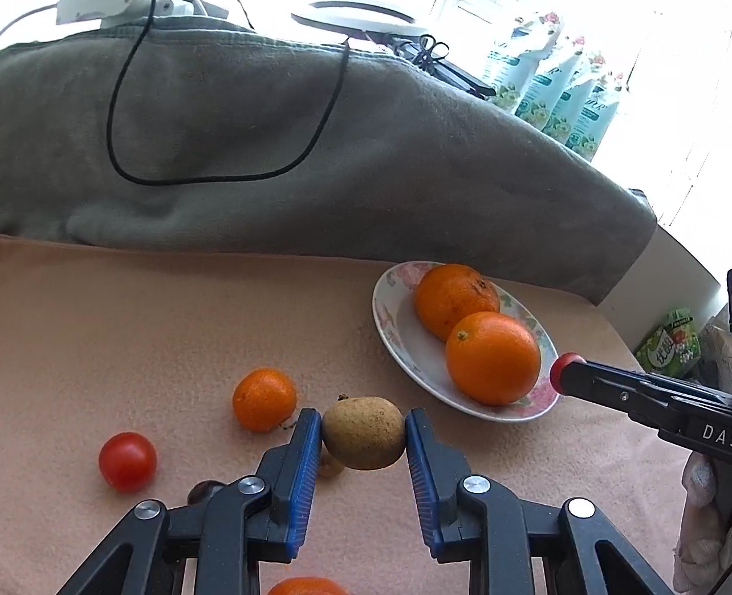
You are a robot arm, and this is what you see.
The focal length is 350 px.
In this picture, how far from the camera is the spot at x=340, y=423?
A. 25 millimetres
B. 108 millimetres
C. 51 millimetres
B. 108 millimetres
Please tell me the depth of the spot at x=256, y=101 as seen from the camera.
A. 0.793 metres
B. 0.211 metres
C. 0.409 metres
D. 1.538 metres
B. 0.211 metres
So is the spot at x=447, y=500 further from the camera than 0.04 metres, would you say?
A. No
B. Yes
B. Yes
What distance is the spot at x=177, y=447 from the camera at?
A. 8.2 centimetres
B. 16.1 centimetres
B. 16.1 centimetres
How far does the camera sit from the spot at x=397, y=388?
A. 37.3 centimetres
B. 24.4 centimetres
B. 24.4 centimetres
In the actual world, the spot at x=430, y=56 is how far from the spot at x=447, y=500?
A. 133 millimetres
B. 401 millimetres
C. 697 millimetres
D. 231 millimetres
B. 401 millimetres
